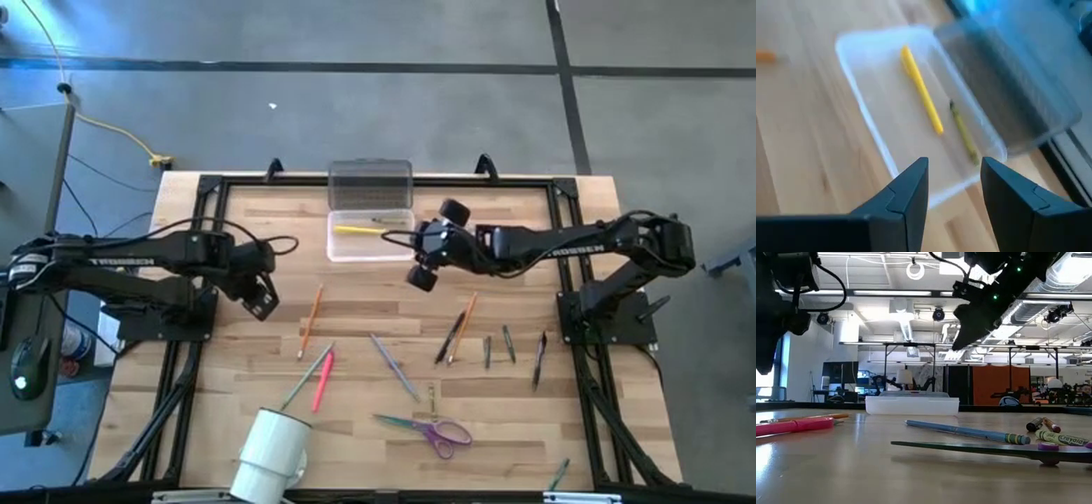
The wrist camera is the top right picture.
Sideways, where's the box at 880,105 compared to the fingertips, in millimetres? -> Just about 75 millimetres to the left.
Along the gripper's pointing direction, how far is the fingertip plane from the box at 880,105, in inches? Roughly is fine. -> 7 inches from the fingertips.
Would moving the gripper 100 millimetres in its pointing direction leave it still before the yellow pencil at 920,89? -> yes
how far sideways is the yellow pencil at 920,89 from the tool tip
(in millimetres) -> Estimate: 27 millimetres to the left.
